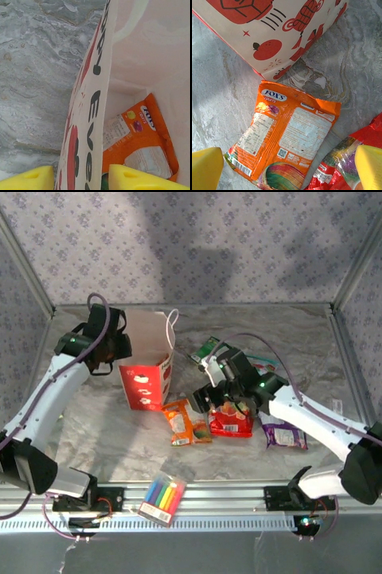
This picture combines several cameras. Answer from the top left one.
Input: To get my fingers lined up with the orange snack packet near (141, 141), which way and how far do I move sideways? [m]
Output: 0.080 to the right
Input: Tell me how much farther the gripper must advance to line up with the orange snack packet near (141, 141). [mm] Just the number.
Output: 143
